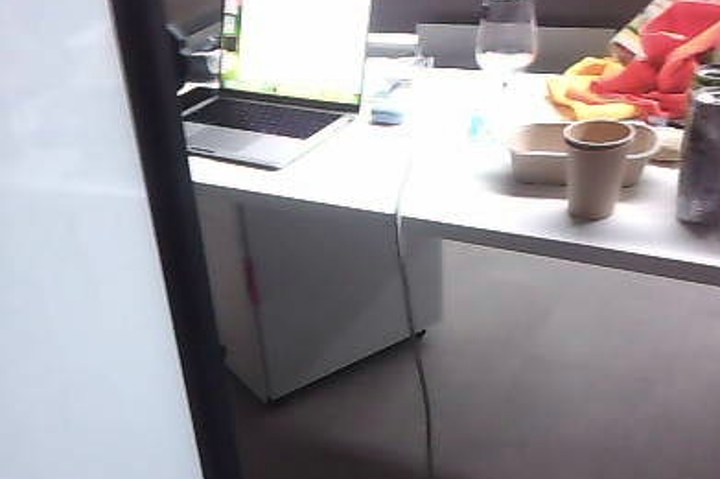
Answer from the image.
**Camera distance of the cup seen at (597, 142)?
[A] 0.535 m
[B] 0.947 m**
B

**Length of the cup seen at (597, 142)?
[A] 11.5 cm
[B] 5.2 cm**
A

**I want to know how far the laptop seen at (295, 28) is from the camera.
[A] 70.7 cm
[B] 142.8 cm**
B

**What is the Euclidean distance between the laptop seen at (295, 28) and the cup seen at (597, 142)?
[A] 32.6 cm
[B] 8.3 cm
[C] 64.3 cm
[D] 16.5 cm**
C

